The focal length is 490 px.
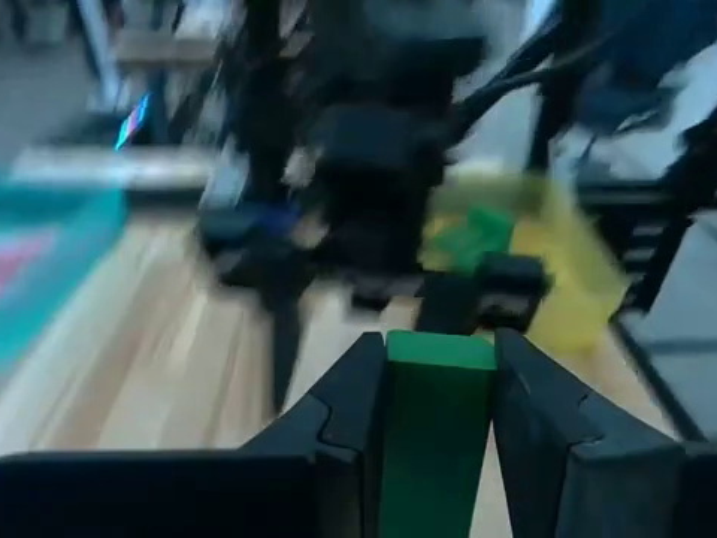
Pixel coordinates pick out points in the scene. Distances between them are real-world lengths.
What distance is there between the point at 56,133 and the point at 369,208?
12.043ft

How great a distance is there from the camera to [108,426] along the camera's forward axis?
383 mm

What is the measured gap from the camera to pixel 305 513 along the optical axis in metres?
0.037

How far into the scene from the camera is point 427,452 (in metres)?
0.101

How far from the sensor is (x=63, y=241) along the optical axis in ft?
1.633

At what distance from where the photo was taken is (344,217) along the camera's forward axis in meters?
0.243

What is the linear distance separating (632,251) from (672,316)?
1.359 metres

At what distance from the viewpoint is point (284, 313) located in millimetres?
232

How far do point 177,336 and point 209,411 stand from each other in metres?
0.103

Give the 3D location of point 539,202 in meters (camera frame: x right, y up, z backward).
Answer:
(0.238, 0.087, -0.619)

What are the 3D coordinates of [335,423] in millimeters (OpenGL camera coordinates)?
(-3, -21, -66)

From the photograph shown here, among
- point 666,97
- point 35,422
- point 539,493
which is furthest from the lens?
point 666,97

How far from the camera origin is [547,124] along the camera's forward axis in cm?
58.8

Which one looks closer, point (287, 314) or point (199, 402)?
point (287, 314)

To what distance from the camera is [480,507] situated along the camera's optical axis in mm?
322

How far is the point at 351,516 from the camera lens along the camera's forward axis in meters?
0.058

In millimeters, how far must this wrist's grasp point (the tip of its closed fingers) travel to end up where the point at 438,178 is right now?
134

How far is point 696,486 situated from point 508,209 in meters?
0.627

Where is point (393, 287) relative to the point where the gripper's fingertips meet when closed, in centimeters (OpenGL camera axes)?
(0.1, 1.0, -14.0)

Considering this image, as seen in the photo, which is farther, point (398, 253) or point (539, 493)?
point (398, 253)

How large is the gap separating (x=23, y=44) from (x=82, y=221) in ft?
17.787

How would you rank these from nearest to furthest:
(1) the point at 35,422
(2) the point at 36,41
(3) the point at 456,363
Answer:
(3) the point at 456,363 < (1) the point at 35,422 < (2) the point at 36,41

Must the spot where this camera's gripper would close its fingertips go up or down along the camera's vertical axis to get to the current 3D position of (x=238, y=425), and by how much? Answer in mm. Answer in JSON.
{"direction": "down", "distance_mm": 102}

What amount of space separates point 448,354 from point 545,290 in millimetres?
151

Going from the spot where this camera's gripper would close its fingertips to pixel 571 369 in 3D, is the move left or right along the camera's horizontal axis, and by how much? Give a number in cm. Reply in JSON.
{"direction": "right", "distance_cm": 17.4}

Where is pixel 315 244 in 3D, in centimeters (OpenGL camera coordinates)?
(-2.1, 1.3, -24.9)
